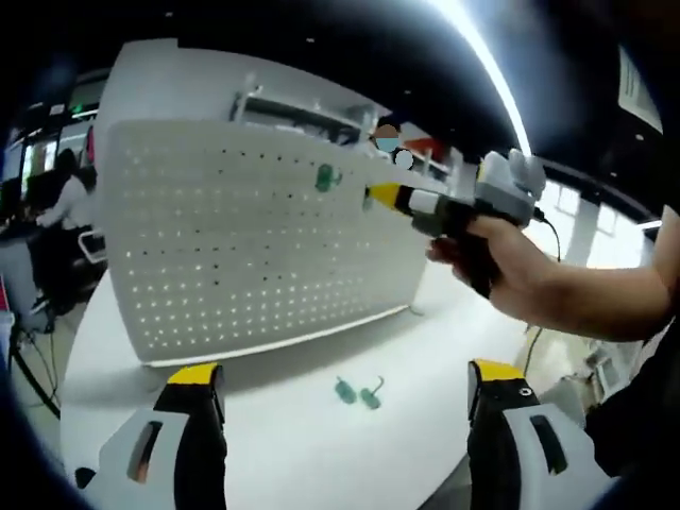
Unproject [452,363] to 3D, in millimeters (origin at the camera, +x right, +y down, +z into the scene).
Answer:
(249, 238, 438)

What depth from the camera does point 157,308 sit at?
238 mm

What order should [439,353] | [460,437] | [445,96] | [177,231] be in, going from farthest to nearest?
[445,96]
[439,353]
[460,437]
[177,231]

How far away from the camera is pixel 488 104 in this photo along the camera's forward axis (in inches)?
92.74

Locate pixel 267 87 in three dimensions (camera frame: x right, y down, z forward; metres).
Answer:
(-0.941, -2.124, 2.067)

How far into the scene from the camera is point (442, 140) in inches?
157.37

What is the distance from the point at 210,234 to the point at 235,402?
0.816 feet

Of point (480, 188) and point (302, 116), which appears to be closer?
point (480, 188)

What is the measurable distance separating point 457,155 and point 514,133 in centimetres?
159.1

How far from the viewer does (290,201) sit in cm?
31.3

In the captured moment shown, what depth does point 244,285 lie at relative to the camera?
0.32 meters

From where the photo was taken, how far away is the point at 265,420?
252mm

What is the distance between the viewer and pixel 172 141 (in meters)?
0.18

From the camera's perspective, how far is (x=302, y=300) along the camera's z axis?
0.40m

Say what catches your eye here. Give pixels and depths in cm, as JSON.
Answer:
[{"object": "white table", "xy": [308, 425], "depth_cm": 26.1}, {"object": "white perforated mounting plate", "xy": [255, 244], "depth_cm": 30.6}]

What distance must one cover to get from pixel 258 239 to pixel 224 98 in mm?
2683

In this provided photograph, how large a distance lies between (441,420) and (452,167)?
5.05 m

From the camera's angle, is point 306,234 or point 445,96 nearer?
point 306,234
